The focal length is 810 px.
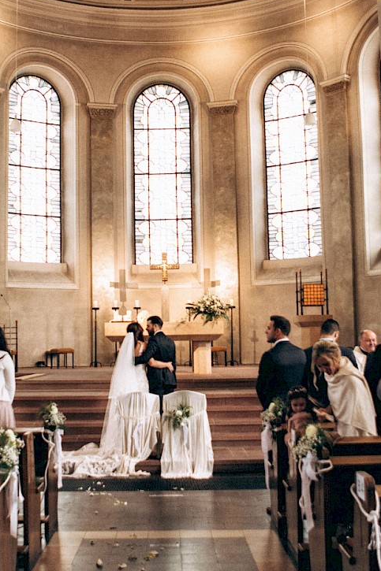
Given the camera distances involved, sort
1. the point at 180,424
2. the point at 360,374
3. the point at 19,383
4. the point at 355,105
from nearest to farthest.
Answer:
1. the point at 360,374
2. the point at 180,424
3. the point at 19,383
4. the point at 355,105

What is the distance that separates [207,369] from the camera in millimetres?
14307

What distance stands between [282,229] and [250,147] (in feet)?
6.55

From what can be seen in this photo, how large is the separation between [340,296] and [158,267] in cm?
414

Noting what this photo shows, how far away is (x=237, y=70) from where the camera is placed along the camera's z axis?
18.5 metres

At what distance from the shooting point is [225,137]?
18.4 meters

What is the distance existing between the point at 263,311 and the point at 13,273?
18.1 feet

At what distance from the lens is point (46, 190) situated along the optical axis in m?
18.3

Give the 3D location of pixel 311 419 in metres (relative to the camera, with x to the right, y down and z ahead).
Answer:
(0.91, 1.01, 6.23)

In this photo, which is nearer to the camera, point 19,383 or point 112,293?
point 19,383

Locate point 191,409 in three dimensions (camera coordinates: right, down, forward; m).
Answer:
(0.00, 1.43, 9.49)

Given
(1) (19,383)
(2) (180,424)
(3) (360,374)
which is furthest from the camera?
(1) (19,383)

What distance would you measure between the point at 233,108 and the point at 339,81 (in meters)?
2.68

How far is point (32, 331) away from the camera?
1727 centimetres

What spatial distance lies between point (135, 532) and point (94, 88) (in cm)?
1352

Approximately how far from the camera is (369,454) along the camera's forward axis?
5.14m

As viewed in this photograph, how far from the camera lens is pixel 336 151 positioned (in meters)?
16.9

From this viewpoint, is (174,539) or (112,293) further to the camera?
(112,293)

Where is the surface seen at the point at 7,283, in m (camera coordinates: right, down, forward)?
(-3.89, -0.06, 17.05)

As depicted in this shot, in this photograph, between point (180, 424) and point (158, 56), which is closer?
point (180, 424)

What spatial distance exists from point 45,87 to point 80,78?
2.79 ft

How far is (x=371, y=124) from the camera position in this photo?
16.5m

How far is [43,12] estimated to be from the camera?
17847 millimetres
